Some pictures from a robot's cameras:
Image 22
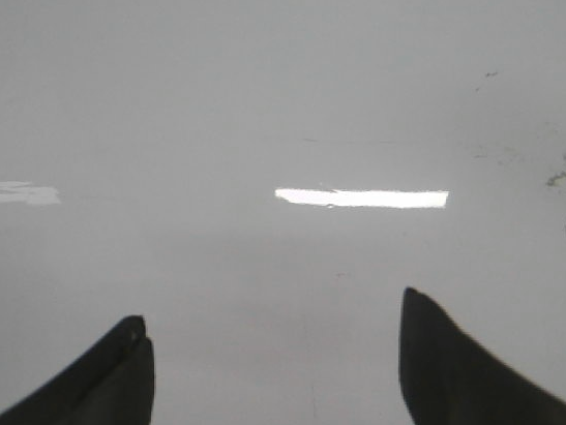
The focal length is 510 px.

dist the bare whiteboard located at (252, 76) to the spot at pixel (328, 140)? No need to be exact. 8 cm
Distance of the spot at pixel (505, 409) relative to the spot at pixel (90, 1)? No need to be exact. Close to 41 cm.
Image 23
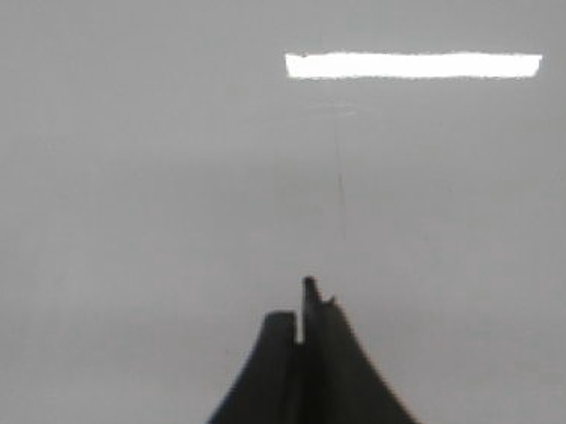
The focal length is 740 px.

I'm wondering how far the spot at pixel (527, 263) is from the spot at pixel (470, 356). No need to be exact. approx 5 cm
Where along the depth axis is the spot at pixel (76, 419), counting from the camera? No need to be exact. Somewhere near 34 cm.
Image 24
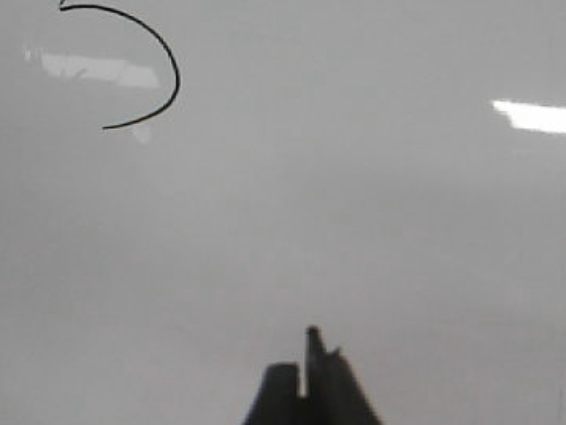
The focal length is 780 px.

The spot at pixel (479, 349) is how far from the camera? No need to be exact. Around 36 cm.
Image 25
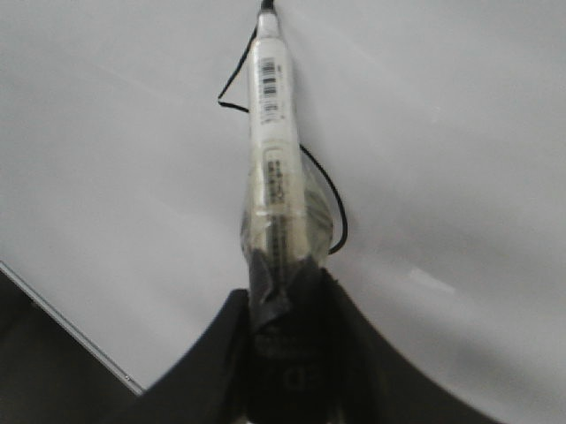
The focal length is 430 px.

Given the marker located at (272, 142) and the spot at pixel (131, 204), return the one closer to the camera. The marker located at (272, 142), I think.
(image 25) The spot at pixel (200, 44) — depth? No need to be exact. That's 19 cm.
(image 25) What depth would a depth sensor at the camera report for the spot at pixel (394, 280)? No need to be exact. 18 cm, roughly.
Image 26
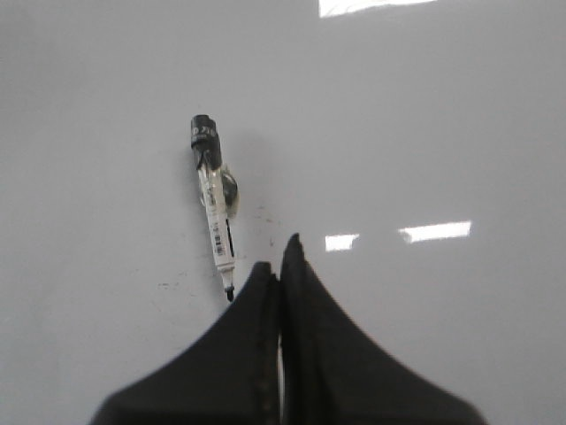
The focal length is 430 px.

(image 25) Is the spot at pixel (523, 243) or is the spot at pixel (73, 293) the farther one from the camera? the spot at pixel (73, 293)
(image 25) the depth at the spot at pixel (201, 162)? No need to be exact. Depth: 22 cm.
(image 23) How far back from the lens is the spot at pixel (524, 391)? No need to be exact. It's roughly 32 cm from the lens.
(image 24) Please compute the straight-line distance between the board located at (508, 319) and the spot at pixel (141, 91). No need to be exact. Roughly 22 cm in a straight line.
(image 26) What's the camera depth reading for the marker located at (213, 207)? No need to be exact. The depth is 32 cm.
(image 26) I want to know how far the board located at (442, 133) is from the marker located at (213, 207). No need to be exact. About 19 cm apart.
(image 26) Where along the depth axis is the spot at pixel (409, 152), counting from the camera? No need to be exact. 35 cm, roughly.
